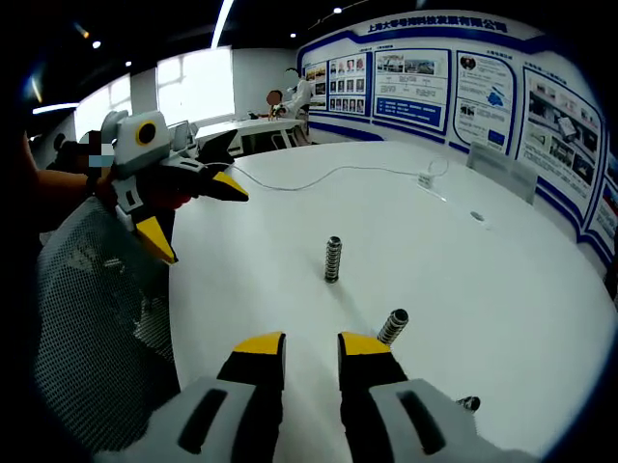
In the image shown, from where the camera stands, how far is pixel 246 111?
365.2 cm

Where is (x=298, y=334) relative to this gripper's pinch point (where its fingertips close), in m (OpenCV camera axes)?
(-0.018, 0.030, 0.054)

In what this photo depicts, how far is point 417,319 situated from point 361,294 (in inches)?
2.77

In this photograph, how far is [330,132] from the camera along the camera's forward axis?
361.7cm

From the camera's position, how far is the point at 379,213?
35.8cm

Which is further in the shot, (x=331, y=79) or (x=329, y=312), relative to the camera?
(x=331, y=79)

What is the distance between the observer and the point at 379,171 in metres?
0.554

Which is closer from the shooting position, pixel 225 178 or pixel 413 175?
pixel 225 178

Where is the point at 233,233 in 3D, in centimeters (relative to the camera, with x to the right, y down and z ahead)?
(-12.8, -0.7, 30.8)

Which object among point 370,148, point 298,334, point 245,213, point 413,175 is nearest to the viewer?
point 298,334

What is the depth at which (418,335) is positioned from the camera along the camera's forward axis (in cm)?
17.1

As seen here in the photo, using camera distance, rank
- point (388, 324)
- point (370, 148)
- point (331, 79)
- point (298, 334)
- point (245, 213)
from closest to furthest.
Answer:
point (388, 324), point (298, 334), point (245, 213), point (370, 148), point (331, 79)

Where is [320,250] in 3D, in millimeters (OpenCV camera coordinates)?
(9, 17, 277)

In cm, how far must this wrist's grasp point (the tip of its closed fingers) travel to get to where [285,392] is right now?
7.2

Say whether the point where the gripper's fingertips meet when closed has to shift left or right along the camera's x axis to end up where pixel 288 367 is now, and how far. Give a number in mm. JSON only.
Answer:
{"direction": "left", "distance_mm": 26}

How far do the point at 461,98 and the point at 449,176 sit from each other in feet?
5.753

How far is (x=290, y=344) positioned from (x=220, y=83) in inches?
186.51

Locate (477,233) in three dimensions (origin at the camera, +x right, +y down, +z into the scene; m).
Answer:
(0.332, -0.008, 0.313)

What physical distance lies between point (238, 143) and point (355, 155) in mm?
3964

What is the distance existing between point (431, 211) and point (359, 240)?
202 mm

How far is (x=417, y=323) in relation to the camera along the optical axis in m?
0.182

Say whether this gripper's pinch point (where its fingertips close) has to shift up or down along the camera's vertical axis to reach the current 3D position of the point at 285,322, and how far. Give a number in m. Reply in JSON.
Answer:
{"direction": "down", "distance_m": 0.023}

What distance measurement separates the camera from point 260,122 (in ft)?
6.890

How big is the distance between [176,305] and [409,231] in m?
0.360

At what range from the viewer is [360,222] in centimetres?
33.3

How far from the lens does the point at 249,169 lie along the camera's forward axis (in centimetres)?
56.7

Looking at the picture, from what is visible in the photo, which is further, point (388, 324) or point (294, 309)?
point (294, 309)
